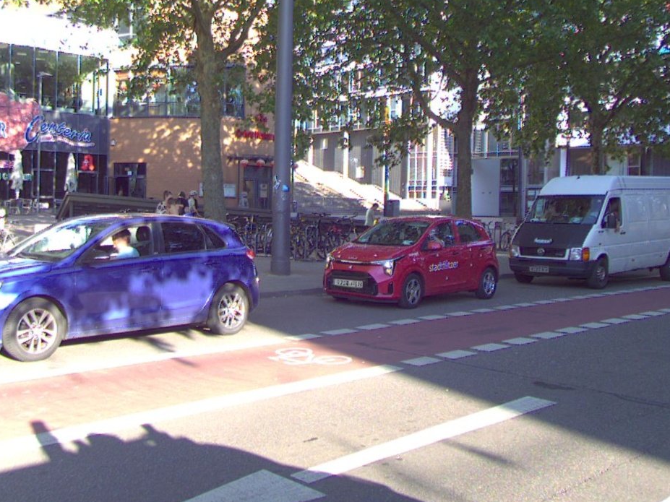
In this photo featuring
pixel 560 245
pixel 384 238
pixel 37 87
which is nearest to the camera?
pixel 384 238

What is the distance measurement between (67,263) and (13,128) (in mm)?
37058

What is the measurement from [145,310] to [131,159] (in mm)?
38356

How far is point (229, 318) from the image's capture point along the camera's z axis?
28.9ft

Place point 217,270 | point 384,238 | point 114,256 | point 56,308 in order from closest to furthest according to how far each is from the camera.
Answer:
point 56,308 → point 114,256 → point 217,270 → point 384,238

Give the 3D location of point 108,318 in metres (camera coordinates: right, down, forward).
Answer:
(-2.44, 0.71, 7.52)

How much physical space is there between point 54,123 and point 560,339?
38909mm

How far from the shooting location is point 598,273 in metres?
16.6

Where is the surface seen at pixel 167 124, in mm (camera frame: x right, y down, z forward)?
(-10518, -7603, 43659)

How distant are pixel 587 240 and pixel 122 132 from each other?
34351 mm

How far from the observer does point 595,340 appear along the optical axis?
9290 mm

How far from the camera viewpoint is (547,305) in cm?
1259

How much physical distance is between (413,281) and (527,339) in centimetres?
295

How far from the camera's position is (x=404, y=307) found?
1167cm

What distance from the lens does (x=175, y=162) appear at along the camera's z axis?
43.8 m

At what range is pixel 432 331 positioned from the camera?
9.46 meters

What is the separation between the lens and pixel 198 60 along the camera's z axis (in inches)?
714

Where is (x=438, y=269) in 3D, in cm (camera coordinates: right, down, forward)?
(167, 29, 1250)

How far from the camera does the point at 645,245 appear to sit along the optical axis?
59.2ft

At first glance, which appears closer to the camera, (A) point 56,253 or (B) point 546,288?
(A) point 56,253

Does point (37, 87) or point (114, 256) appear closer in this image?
point (114, 256)

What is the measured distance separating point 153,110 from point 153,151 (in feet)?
8.53

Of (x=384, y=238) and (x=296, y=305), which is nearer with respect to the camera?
(x=296, y=305)
